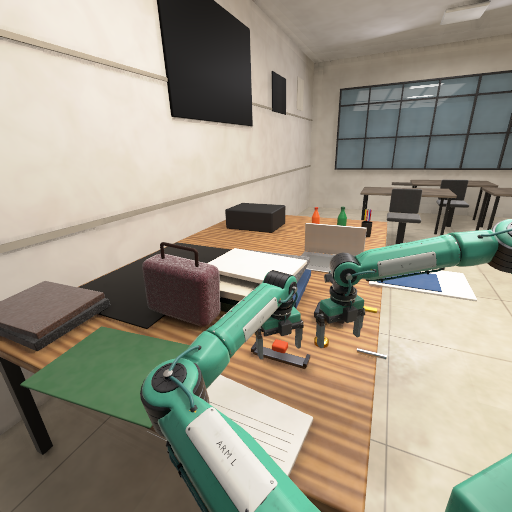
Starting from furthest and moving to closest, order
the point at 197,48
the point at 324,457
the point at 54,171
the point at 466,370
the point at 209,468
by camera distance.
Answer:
the point at 197,48, the point at 466,370, the point at 54,171, the point at 324,457, the point at 209,468

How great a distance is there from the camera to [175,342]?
1107 mm

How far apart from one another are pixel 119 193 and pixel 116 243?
376 mm

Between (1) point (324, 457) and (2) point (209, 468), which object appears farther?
(1) point (324, 457)

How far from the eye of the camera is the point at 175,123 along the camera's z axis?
2536 millimetres

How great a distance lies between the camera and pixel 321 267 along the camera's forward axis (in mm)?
1737

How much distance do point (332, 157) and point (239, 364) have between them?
658.0 centimetres

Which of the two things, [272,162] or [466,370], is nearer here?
[466,370]

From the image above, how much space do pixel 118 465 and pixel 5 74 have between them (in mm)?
2051

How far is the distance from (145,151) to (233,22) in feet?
6.726

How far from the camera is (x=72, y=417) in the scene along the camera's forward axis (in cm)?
168.1

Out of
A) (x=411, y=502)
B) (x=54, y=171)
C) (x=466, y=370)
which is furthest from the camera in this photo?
(x=466, y=370)

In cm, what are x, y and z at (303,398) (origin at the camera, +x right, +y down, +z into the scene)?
(14.5, 43.4, 85.3)

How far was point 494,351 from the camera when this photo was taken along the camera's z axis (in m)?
2.100

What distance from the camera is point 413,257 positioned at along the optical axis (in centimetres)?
64.9

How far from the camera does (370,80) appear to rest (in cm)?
586.4

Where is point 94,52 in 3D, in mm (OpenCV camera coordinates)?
(-1036, -1306, 1798)

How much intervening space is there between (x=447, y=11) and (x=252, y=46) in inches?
107.77

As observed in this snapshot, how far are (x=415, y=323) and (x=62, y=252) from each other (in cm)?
277.6

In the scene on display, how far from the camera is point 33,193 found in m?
1.586

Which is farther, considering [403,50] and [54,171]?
[403,50]

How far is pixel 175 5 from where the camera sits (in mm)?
2324

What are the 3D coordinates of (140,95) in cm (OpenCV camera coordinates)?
(-88.9, -123.5, 215.7)
